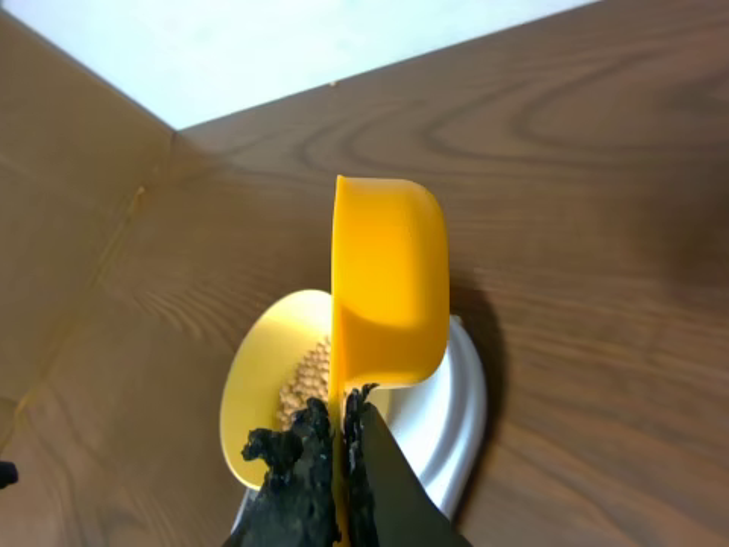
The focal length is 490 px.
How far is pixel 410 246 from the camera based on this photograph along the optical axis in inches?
4.17

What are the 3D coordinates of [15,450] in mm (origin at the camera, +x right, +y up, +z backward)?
(-598, -304, -793)

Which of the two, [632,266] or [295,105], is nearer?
[632,266]

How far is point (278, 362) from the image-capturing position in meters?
0.34

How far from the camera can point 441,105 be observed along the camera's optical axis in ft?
1.47

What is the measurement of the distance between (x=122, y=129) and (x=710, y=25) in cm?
91.2

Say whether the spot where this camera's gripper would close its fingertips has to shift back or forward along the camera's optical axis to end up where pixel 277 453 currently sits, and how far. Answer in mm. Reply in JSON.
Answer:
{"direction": "back", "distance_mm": 19}

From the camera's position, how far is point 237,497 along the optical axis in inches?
15.40

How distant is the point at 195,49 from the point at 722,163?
626 mm

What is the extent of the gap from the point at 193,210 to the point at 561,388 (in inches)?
23.80

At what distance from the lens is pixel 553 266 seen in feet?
1.01

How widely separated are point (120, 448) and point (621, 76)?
0.60m

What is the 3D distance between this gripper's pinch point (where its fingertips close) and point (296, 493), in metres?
0.03

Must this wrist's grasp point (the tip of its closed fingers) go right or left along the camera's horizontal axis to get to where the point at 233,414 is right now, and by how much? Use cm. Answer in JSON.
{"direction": "left", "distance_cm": 7.8}

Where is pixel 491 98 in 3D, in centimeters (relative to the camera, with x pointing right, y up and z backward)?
(10.2, 14.3, -40.9)

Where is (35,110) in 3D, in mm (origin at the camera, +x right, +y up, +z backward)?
(-577, 287, -812)

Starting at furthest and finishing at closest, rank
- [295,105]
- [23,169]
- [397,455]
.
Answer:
[23,169]
[295,105]
[397,455]

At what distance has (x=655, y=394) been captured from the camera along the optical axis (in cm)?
24.3

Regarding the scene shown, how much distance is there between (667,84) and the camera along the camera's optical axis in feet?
1.02

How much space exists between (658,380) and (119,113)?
0.97 meters

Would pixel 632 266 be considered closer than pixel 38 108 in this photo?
Yes

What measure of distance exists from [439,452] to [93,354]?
0.67 metres

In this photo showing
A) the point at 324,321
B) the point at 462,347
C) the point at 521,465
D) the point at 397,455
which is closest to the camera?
the point at 397,455

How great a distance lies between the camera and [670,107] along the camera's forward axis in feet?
1.00

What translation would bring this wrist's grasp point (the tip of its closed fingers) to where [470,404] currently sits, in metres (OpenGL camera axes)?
(0.065, -0.037, -0.180)

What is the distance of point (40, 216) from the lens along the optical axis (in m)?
0.83

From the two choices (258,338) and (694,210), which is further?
(258,338)
